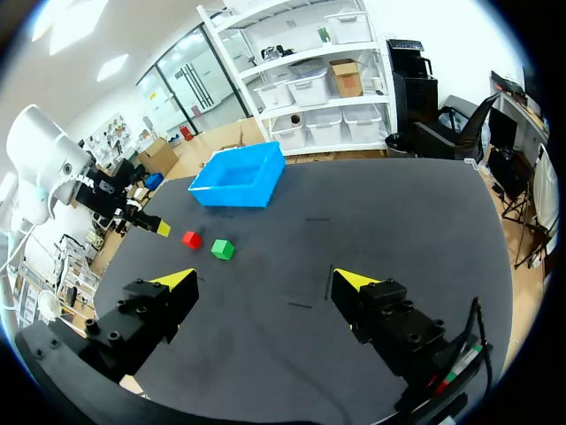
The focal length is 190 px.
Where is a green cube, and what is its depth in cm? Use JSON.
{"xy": [223, 248], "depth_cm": 34.3}
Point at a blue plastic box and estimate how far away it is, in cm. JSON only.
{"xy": [239, 177], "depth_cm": 54.4}
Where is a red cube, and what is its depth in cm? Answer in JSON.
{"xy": [191, 239], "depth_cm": 40.2}
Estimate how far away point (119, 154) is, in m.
3.055
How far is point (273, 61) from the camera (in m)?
1.066
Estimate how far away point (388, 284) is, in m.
0.073
